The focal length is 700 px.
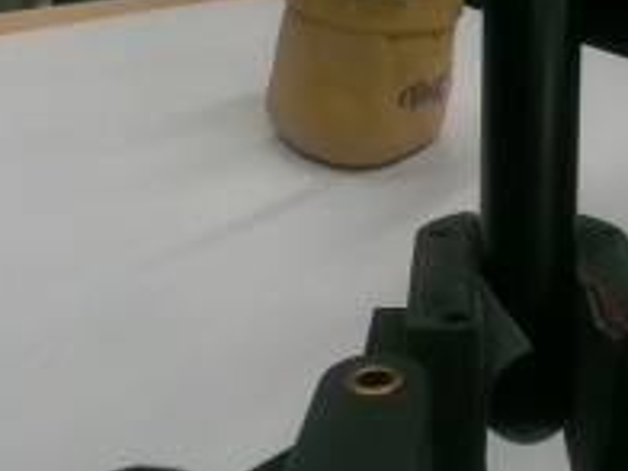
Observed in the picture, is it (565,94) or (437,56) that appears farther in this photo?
(437,56)

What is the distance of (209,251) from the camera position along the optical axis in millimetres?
249

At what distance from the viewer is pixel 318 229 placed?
26.4cm

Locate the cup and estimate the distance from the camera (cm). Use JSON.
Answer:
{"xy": [366, 72], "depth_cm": 27.7}

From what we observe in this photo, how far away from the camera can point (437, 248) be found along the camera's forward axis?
8.6 cm

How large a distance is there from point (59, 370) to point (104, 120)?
160mm

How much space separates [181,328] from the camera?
0.706ft

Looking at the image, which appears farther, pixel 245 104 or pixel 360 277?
pixel 245 104

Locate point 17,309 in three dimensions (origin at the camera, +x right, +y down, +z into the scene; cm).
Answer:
(-8.4, 2.2, 22.1)

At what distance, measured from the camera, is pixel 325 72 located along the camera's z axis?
0.929 ft

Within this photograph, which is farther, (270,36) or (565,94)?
(270,36)

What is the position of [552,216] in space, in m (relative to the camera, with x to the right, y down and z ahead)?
(0.027, -0.002, 0.076)

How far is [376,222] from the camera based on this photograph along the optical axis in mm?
269

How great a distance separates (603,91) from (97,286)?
12.63 inches

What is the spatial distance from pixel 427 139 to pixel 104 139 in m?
0.138

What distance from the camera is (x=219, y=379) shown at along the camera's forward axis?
198mm

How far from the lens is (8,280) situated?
232 millimetres

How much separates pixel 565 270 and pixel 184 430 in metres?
0.130
